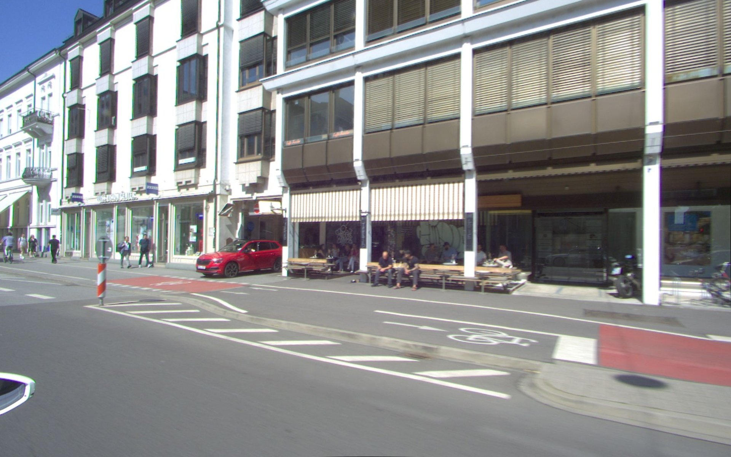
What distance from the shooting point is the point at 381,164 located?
13.3m

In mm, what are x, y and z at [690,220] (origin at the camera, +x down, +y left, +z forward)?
(-452, -10297, 11857)

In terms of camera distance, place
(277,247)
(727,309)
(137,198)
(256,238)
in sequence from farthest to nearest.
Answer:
(137,198) → (256,238) → (277,247) → (727,309)

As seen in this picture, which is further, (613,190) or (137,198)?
(137,198)

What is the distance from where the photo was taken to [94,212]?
24.8 meters

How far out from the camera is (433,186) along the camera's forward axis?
502 inches

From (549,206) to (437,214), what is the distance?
4.08 meters

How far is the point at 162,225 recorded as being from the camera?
20.9 meters

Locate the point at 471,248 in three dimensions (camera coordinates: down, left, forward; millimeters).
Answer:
(413, -3362, 11925)

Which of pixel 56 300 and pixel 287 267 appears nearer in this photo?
pixel 56 300

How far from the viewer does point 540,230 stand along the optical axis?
14808 millimetres

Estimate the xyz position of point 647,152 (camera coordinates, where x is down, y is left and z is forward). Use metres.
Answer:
(-2.03, -7.15, 9.51)

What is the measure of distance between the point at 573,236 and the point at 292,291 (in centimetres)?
1353

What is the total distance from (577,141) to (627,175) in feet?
10.6

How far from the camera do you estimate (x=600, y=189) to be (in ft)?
40.7

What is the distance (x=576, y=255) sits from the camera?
17.4 meters

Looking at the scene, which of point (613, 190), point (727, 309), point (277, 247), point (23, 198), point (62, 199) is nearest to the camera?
point (727, 309)

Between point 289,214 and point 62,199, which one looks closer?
point 289,214

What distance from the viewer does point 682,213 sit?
11990mm

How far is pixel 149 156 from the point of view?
2124 centimetres

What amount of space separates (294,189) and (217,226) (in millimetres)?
4815

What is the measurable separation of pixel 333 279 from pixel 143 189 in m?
14.1

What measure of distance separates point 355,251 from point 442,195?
586 centimetres
